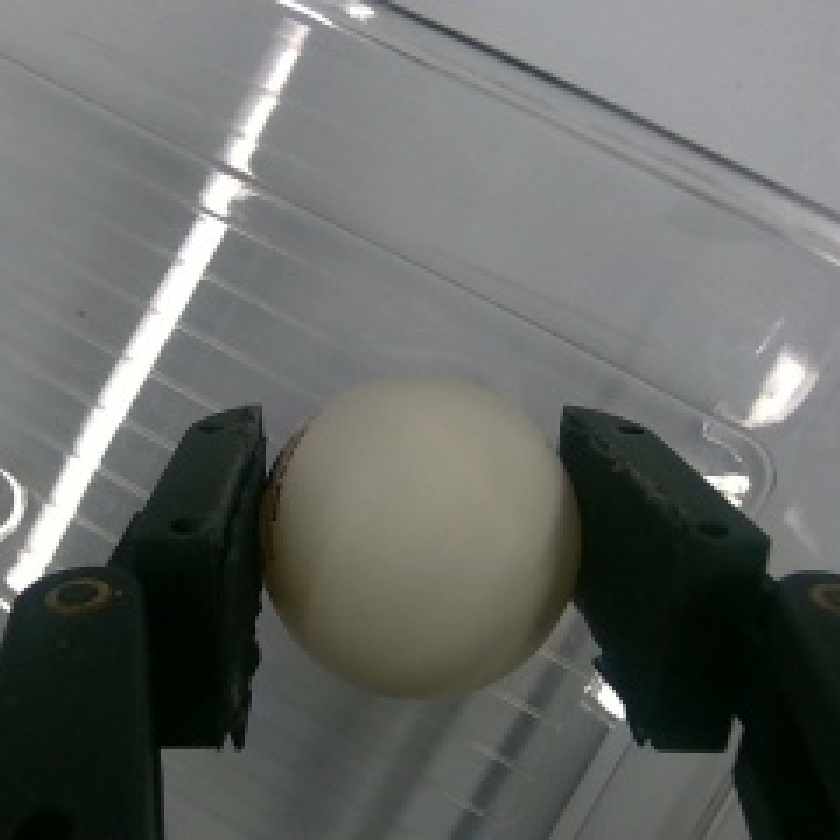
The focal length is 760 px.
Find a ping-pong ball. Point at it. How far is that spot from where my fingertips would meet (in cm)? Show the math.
Where the fingertips would meet: at (411, 470), depth ≈ 11.4 cm
Ping-pong ball: at (421, 509), depth ≈ 8.4 cm
Ahead = object depth - fingertip depth = 8.4 - 11.4 = -3.0 cm
Right of the fingertips ≈ -0.1 cm
Down from the fingertips ≈ 0.2 cm
Distance = √(ahead² + right² + down²) = √((-3.0)² + (-0.1)² + 0.2²) = 3.0 cm
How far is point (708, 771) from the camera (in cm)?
13.7
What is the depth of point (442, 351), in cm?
14.2
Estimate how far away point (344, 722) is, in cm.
14.5
